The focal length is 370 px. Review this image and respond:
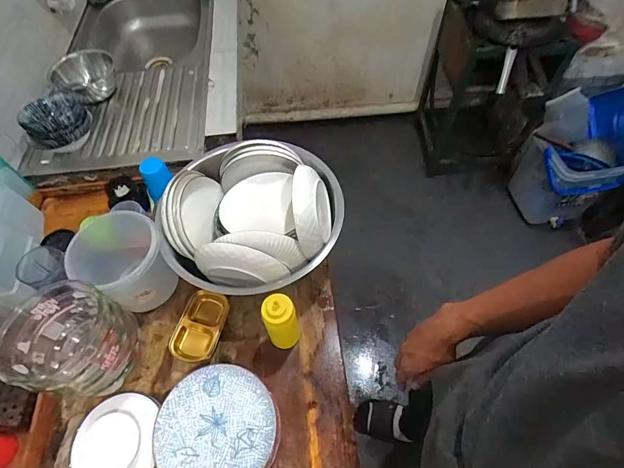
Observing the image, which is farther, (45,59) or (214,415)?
(45,59)

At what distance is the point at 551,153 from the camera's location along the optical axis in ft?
4.75

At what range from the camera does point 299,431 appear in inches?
26.59

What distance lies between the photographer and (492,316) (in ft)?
1.65

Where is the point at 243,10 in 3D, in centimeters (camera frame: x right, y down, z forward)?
(-26.7, -86.9, 143.4)

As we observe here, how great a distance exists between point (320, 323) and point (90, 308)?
17.37 inches

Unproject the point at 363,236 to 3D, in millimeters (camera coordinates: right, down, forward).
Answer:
(267, 12, 1900)

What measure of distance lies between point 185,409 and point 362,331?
96.7 cm

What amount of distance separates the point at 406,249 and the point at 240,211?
134.6cm

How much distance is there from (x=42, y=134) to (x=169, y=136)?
11.44 inches

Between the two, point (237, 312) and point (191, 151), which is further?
point (191, 151)

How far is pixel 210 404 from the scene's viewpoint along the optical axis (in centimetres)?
64.9

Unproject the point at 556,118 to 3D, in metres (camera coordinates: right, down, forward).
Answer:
(0.989, -0.469, 1.489)

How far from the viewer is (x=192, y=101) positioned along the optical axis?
106.6 cm

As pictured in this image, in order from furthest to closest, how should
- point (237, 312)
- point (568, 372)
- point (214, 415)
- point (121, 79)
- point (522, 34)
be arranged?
point (522, 34), point (121, 79), point (237, 312), point (214, 415), point (568, 372)

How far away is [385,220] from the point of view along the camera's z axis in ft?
6.42

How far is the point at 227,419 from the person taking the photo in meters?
0.64

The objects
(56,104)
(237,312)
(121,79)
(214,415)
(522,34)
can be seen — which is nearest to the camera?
(214,415)

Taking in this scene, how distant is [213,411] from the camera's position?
2.117ft

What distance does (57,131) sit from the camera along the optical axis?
90.1 cm

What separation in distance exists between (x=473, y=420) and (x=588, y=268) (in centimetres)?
23.0

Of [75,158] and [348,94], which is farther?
[348,94]

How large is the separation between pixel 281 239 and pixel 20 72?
0.86 meters
